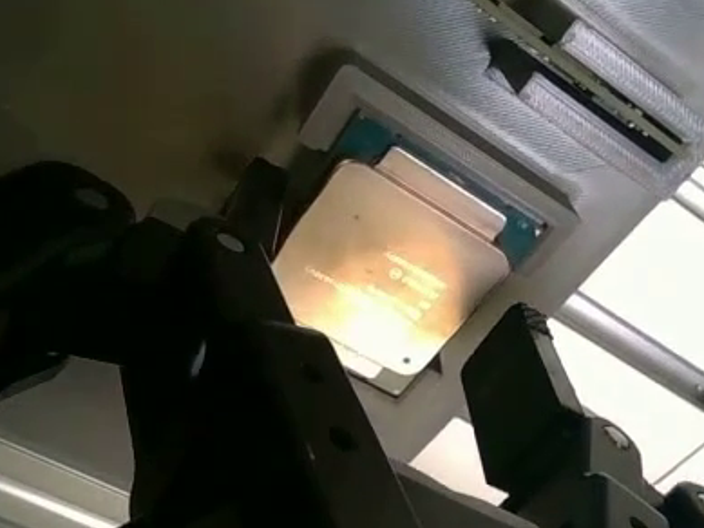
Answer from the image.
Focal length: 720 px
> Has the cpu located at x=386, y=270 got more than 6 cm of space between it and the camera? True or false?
True
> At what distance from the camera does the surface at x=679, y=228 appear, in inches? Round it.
Close to 7 in.
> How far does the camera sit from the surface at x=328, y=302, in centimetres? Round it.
Looks like 15 cm.
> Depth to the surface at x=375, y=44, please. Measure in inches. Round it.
Maybe 5 in.
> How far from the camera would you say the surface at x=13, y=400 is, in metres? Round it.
That's 0.18 m.
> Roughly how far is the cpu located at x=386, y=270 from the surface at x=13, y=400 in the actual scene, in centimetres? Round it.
~11 cm
